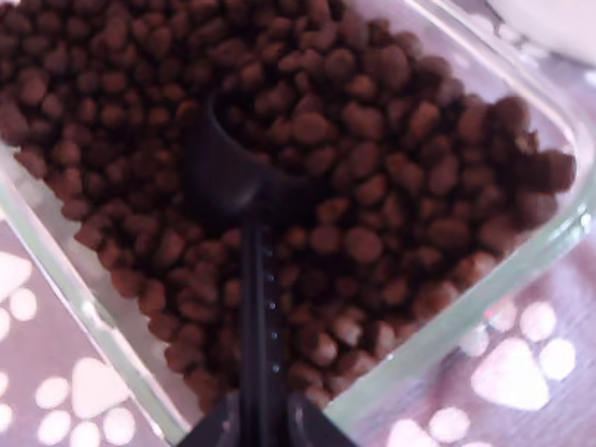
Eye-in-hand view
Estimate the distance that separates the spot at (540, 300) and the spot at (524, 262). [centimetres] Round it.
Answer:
6 centimetres
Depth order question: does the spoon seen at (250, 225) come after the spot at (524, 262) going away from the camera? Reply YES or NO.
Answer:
YES
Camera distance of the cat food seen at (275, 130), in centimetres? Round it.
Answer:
18 centimetres
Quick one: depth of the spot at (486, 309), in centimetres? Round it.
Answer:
14 centimetres
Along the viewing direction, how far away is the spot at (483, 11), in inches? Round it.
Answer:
10 inches
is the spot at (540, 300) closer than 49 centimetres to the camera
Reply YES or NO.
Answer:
YES
